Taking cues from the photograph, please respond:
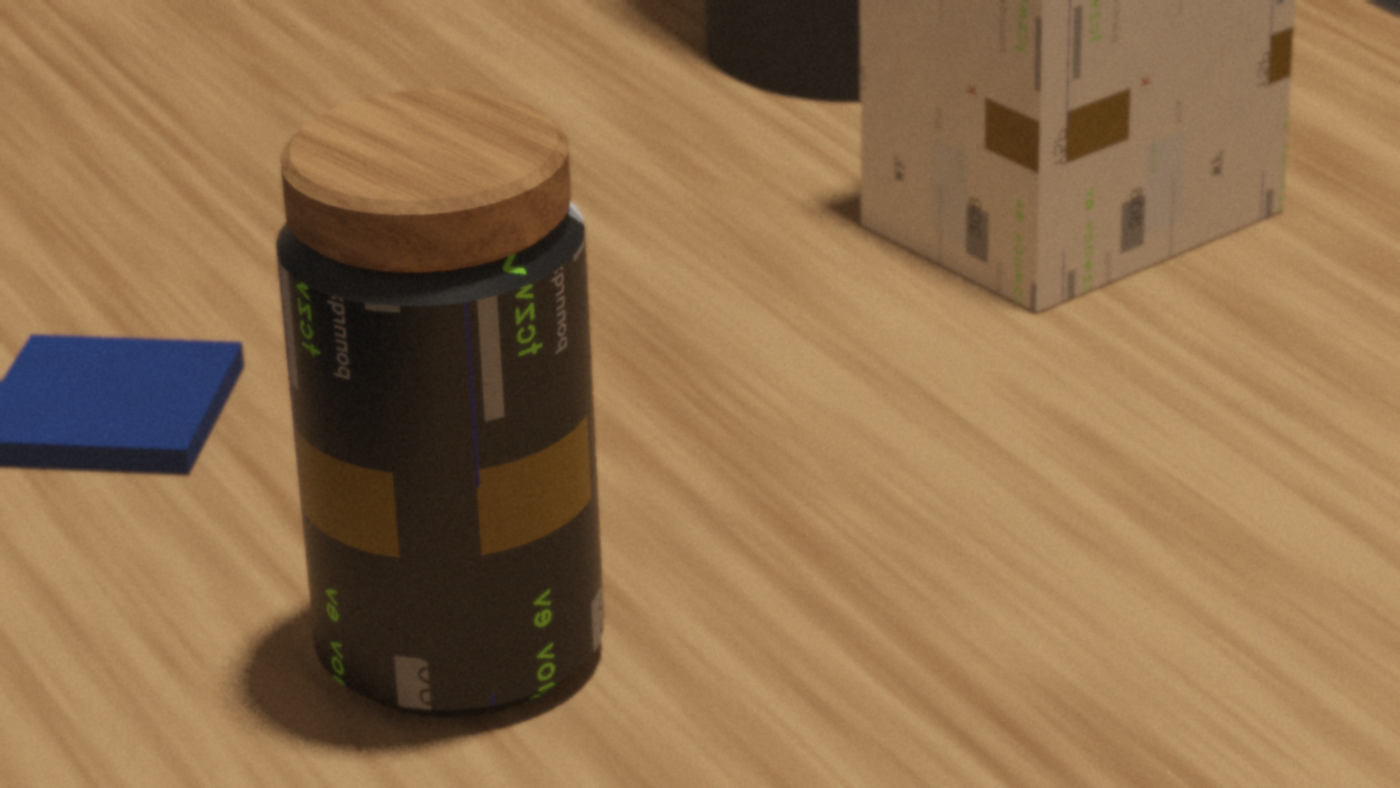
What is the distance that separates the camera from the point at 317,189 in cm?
66.0

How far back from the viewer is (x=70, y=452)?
2.632ft

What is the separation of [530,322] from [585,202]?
25.6 cm

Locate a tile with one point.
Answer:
[114, 402]

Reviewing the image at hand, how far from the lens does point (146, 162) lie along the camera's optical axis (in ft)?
3.127

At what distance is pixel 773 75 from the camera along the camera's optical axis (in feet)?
3.210

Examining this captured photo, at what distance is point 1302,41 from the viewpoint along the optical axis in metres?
1.004

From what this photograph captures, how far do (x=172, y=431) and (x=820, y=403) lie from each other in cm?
15.1

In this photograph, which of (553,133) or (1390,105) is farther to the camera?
(1390,105)

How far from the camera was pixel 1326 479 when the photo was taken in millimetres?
785

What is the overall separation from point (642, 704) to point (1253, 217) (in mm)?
265

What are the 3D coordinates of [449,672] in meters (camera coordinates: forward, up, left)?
(0.699, -0.056, 0.050)

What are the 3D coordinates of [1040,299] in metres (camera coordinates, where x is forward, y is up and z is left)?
(0.858, 0.023, -0.084)

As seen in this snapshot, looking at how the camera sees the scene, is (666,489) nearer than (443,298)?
No

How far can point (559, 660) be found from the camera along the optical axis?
2.324 feet

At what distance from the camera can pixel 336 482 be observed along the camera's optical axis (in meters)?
0.686

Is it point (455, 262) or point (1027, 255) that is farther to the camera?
point (1027, 255)

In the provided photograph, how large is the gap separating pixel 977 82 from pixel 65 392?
231 mm
